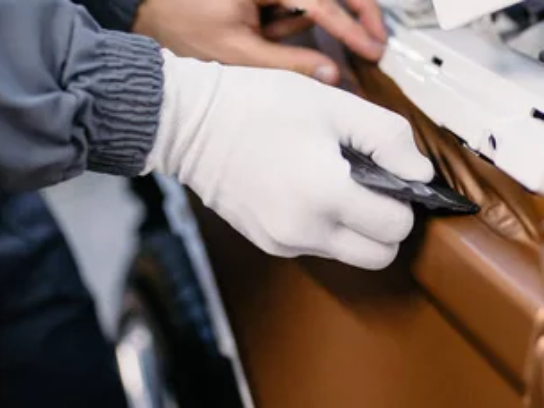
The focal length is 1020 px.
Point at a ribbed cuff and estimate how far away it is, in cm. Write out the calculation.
Pixel: (126, 104)
Edge pixels: (117, 174), (133, 36)
Span in pixels = √((133 - 117)² + (174 - 36)²) = 139 px
True span ≈ 8.7 cm
Distance = focal length × true span / span in pixels = 1020 × 8.7 / 139 = 63.8 cm
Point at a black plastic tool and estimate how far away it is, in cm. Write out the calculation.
Pixel: (407, 188)
Edge pixels: (342, 154), (478, 212)
Span in pixels = √((478 - 342)² + (212 - 154)²) = 148 px
True span ≈ 8.8 cm
Distance = focal length × true span / span in pixels = 1020 × 8.8 / 148 = 60.6 cm
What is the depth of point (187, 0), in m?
0.812
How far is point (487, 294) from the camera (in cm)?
54.2
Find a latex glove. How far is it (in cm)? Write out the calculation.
Pixel: (287, 158)
Edge pixels: (165, 101), (412, 222)
Span in pixels = √((412 - 165)² + (222 - 101)²) = 275 px
True span ≈ 17.4 cm
Distance = focal length × true span / span in pixels = 1020 × 17.4 / 275 = 64.5 cm
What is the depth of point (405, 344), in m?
0.649
